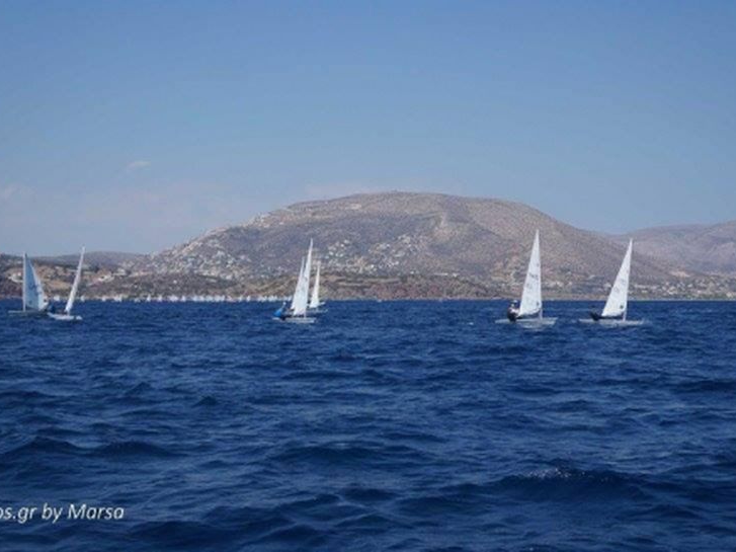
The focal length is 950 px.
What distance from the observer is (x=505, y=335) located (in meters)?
78.9

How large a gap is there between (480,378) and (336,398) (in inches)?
370

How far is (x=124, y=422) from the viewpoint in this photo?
85.4 ft

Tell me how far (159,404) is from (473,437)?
11466 millimetres

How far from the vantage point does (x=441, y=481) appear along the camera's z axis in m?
18.5

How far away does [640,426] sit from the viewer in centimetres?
2580

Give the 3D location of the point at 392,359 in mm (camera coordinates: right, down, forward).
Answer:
(1333, 4549, 51798)

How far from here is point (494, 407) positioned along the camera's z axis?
97.8 feet

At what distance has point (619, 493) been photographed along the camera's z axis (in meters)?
17.6

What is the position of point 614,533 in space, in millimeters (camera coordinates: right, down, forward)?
(3987, 4168, 15279)

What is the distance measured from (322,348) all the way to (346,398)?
29.2 m

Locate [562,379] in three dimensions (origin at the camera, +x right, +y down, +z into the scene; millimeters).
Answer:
(8171, 4343, 39667)

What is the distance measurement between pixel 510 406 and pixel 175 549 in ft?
57.7

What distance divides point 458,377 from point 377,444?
706 inches

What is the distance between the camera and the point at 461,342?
68.7m

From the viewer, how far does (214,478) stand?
742 inches

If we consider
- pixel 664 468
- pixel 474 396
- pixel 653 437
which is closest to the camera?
pixel 664 468

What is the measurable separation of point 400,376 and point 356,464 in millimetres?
20452

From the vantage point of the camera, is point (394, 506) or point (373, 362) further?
point (373, 362)

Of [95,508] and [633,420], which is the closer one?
[95,508]

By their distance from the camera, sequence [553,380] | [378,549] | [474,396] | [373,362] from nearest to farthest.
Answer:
[378,549] → [474,396] → [553,380] → [373,362]

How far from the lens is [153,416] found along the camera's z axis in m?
27.5

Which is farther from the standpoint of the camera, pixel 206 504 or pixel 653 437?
pixel 653 437
